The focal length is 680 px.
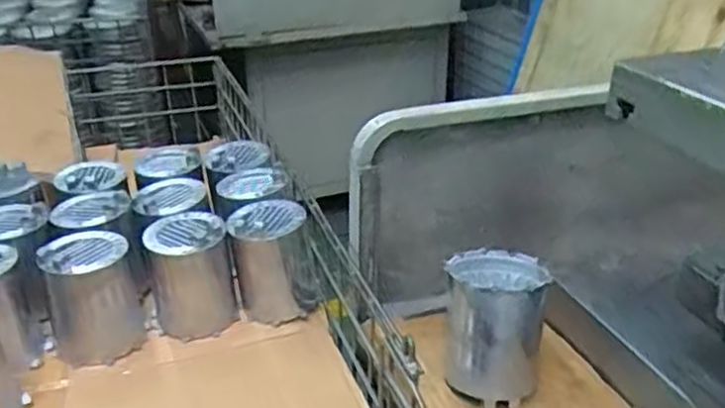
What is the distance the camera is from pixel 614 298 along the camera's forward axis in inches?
28.10

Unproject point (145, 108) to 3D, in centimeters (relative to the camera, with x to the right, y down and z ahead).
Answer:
(-46.4, -20.4, 145.3)

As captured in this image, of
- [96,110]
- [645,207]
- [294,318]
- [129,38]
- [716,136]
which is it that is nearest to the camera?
[716,136]

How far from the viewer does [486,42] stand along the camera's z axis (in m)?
2.38

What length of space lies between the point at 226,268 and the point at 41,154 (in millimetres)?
506

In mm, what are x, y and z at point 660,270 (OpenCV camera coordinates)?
(317, 71, 725)

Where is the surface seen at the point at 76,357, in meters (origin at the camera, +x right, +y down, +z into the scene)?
(-0.305, 0.164, 0.727)

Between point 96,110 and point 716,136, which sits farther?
point 96,110

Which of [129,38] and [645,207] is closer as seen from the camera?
[645,207]

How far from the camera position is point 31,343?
709mm

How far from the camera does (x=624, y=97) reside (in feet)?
1.56

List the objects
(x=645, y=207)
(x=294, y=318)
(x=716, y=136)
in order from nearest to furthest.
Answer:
1. (x=716, y=136)
2. (x=294, y=318)
3. (x=645, y=207)

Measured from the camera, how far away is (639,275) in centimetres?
73.1

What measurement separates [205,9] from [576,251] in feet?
6.46

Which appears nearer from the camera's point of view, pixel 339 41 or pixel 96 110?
pixel 96 110

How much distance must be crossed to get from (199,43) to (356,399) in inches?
58.28

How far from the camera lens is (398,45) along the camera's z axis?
2226 mm

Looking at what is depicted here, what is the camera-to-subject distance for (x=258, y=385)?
0.71 m

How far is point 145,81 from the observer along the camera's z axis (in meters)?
1.43

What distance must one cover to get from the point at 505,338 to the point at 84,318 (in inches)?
16.72

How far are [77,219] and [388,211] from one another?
351mm

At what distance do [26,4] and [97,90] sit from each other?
0.65 metres

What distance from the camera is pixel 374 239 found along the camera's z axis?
0.75 meters
